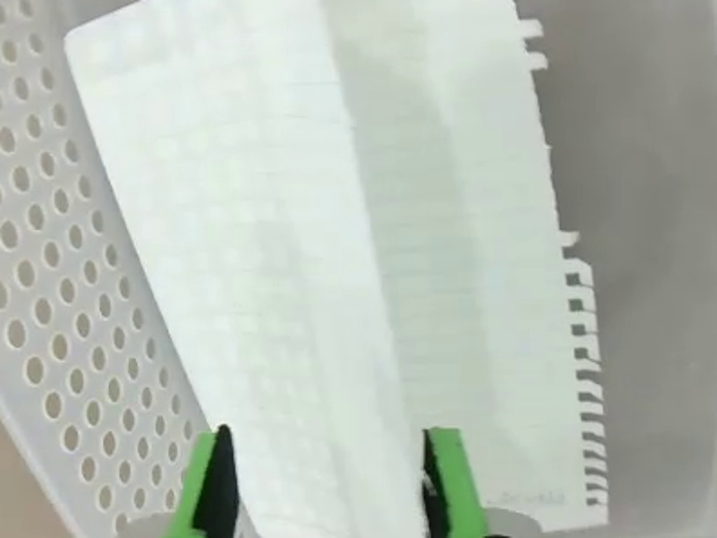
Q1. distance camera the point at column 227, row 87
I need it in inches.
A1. 7.1in from the camera.

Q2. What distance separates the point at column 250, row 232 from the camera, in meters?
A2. That's 0.198m.

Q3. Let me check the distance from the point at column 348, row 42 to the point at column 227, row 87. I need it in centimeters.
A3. approx 3.7cm

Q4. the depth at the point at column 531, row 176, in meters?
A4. Estimated at 0.173m.

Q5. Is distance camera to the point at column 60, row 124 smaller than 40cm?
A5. Yes.

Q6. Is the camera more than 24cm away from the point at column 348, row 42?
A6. No.

